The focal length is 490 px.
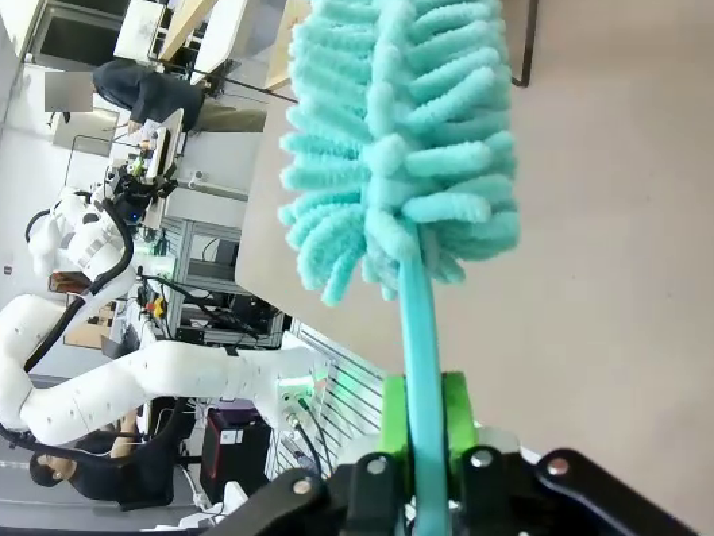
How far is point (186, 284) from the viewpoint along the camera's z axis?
2504 millimetres

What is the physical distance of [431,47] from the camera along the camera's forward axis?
137mm

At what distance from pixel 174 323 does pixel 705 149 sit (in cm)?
250.2

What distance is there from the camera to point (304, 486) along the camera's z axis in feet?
0.335

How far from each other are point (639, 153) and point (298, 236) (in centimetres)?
37.6

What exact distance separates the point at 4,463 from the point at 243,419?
3.577m

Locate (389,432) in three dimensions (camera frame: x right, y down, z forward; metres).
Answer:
(0.009, 0.044, 0.126)

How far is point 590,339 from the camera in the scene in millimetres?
416

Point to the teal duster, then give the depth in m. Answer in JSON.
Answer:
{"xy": [398, 110], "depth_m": 0.137}

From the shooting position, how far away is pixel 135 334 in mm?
2944

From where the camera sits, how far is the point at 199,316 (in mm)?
2639

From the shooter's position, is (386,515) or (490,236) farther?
(490,236)

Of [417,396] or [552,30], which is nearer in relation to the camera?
[417,396]

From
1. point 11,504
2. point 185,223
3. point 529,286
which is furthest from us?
point 11,504

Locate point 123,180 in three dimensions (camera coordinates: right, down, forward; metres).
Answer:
(-0.519, -0.195, 1.000)

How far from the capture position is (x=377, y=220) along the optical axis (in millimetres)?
138

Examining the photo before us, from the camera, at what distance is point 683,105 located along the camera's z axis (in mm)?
354

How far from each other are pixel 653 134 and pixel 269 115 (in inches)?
37.67
